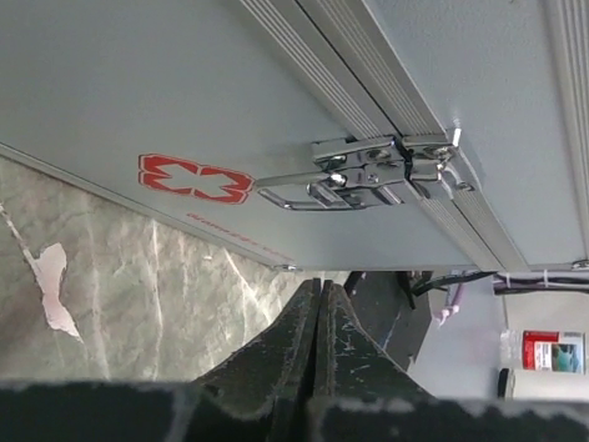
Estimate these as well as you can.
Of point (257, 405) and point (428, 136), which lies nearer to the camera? point (257, 405)
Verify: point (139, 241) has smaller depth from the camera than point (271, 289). yes
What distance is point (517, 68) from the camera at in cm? 9.0
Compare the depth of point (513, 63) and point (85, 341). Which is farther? point (85, 341)
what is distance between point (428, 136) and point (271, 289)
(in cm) 18.4
